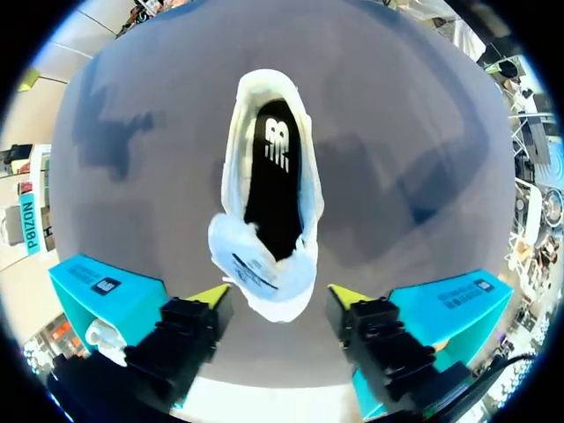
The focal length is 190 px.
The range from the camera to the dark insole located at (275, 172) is 19.8 centimetres.
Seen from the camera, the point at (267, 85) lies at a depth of 11.8 centimetres.
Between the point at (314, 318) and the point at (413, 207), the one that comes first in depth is the point at (413, 207).
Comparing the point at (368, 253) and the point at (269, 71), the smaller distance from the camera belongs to the point at (269, 71).
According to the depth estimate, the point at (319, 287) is 26.6 centimetres from the camera.
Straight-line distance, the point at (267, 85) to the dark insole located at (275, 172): 9.7 centimetres.
